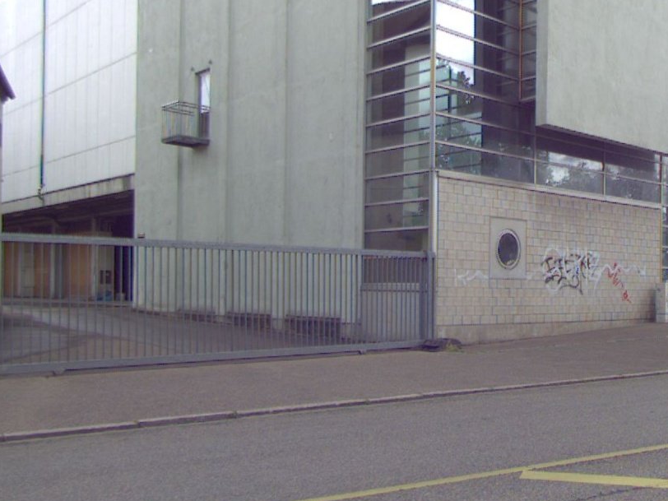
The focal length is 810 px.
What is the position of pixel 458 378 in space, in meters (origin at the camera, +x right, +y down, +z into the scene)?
(1.82, 1.79, 11.57)

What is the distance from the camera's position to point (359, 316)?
1907 centimetres

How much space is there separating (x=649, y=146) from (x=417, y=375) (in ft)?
42.4

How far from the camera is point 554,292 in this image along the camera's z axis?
66.0 ft

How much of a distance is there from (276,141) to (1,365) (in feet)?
36.6

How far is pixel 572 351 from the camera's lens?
14750 millimetres

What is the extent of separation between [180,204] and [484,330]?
11.7 m

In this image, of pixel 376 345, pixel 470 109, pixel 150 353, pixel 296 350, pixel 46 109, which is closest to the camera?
pixel 150 353

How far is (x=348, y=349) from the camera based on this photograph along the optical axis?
15559mm

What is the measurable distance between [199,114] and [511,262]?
14930 mm

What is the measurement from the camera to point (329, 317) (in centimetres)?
1975

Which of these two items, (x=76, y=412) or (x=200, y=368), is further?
(x=200, y=368)

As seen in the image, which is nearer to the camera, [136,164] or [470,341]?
[470,341]

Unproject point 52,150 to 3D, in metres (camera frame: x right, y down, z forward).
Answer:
(-12.78, -4.38, 39.39)

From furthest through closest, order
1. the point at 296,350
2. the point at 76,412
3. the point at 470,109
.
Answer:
the point at 470,109, the point at 296,350, the point at 76,412

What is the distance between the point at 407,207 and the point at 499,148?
9463 millimetres

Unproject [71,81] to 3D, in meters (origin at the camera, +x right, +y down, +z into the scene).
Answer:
(-11.33, -7.10, 37.58)

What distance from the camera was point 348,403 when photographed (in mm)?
9777

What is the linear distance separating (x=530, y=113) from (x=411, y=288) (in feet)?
15.8

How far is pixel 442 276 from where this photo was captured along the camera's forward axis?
1767 cm

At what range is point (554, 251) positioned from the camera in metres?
20.2

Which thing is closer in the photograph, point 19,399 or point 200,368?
point 19,399

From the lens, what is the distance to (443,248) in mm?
17721
